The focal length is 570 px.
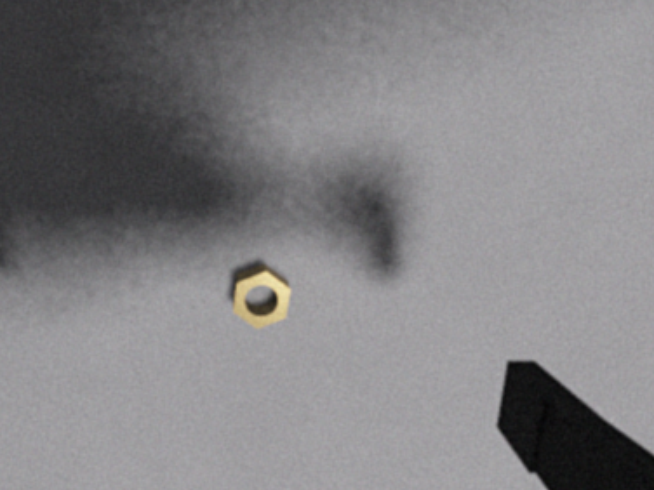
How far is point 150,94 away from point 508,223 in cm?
11.5

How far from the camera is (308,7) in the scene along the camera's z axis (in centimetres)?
15.7

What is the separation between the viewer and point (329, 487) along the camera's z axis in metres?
0.201

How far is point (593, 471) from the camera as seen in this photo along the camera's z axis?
95mm

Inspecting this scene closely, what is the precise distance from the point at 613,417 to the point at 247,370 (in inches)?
5.06

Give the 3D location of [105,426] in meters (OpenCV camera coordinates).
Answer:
(-0.074, 0.060, 0.181)

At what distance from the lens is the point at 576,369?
0.203 m

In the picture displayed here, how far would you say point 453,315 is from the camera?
0.190 m

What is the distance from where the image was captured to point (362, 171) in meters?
0.172

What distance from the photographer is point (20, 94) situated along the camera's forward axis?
15.0 centimetres

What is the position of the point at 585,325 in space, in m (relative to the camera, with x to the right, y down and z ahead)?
(0.084, 0.027, 0.199)

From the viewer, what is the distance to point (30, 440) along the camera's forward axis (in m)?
0.178

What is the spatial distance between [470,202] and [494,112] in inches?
1.08

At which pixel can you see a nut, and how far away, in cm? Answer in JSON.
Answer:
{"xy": [261, 311], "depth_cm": 17.4}
